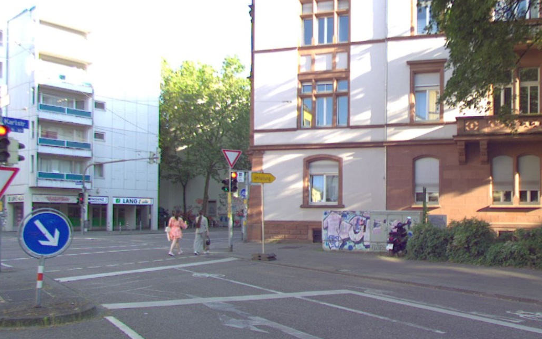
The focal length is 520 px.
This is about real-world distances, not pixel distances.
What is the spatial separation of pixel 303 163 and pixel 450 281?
49.3ft

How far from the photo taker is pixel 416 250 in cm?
1662

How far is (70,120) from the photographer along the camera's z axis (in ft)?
160

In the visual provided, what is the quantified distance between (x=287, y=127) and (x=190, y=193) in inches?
1803

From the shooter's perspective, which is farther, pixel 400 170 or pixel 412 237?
pixel 400 170

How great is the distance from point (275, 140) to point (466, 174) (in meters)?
9.75

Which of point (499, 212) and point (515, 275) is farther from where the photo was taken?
point (499, 212)

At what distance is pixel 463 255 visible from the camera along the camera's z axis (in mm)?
15315

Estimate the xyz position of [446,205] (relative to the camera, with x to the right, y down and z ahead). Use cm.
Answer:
(805, 159, 2308)

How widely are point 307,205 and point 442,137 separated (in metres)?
7.39

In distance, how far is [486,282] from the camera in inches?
449

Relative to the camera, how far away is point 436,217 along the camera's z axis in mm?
19657

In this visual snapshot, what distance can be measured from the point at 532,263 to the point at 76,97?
4540 cm

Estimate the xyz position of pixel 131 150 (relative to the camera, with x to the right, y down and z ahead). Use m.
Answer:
(-13.23, -1.70, 53.77)

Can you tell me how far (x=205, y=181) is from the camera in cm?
7033

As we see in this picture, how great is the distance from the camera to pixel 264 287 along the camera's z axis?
11.1m

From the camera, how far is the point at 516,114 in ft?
61.8

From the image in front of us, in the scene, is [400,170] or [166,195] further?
[166,195]

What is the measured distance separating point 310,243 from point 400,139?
6.65 m

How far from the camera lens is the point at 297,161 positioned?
26535mm

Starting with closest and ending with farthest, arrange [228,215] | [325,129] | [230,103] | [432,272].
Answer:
[432,272] → [325,129] → [230,103] → [228,215]

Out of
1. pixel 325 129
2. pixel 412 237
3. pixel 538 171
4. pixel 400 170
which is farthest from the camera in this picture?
pixel 325 129

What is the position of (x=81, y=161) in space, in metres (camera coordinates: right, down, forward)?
(-16.71, -0.62, 50.53)
